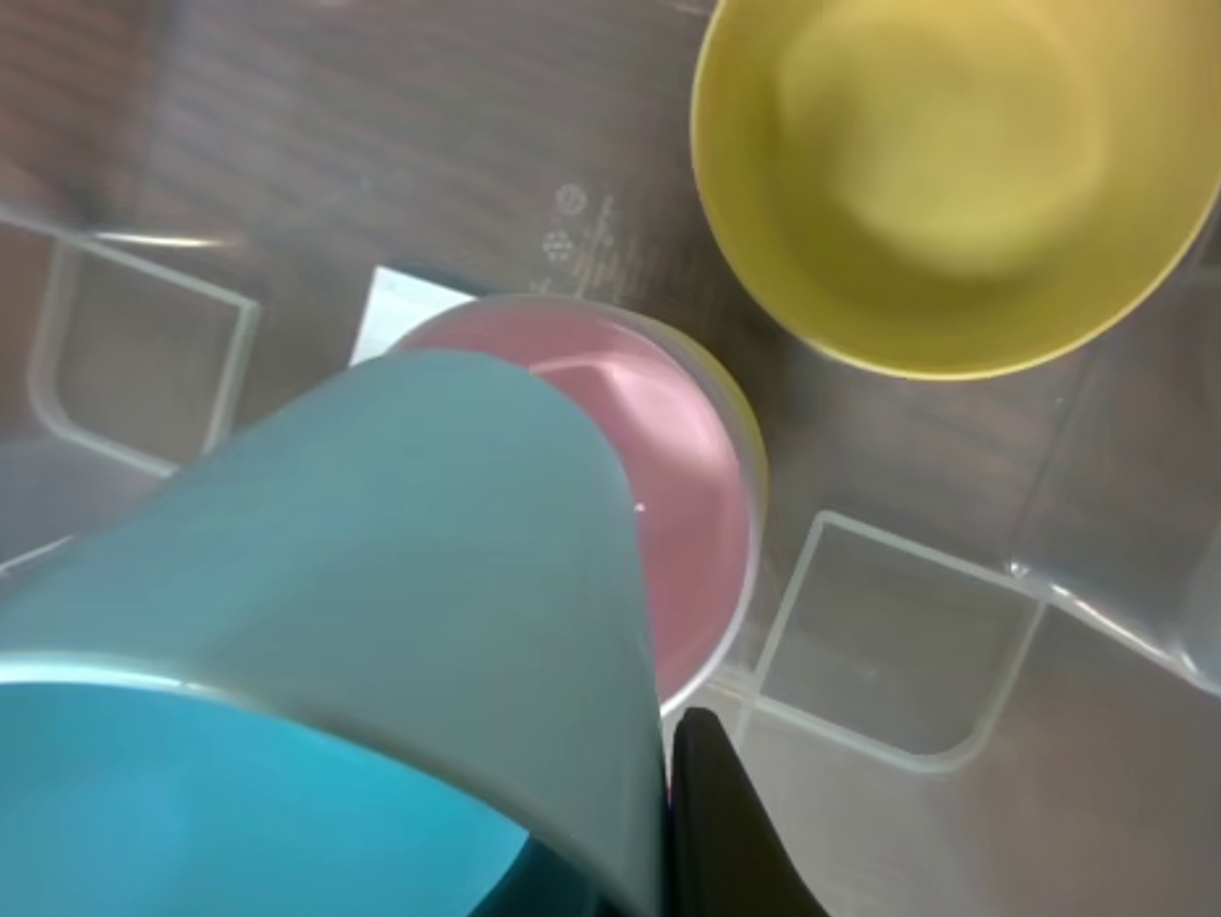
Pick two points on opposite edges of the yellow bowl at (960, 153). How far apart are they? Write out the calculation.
Physical size ≈ 11.5 cm
Edge pixels: (700, 189), (1219, 189)
Apparent size = 1219 − 700 = 519 px
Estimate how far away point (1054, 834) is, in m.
0.280
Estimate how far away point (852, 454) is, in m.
0.273
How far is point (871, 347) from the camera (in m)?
0.212
